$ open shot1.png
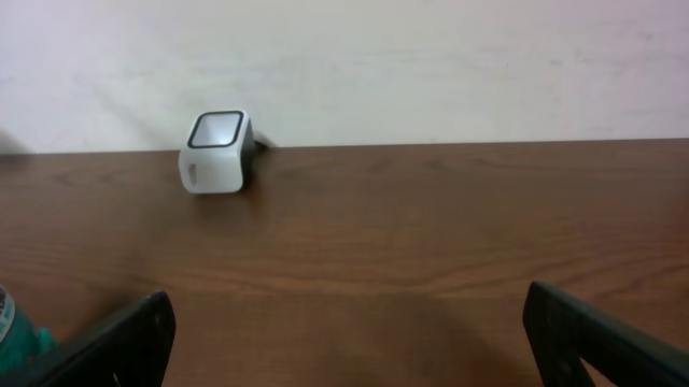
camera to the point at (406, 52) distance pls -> Roughly 52.8 cm.
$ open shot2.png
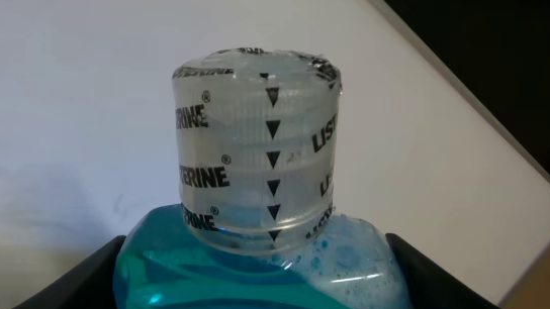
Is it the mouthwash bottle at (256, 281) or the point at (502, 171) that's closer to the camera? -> The mouthwash bottle at (256, 281).
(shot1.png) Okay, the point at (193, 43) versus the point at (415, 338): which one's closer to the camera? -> The point at (415, 338).
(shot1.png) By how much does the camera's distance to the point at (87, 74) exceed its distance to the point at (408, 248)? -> Roughly 21.4 cm.
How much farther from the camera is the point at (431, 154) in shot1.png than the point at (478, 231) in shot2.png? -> 8.5 cm.
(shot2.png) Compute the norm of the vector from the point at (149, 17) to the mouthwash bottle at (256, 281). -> Roughly 13.9 cm.
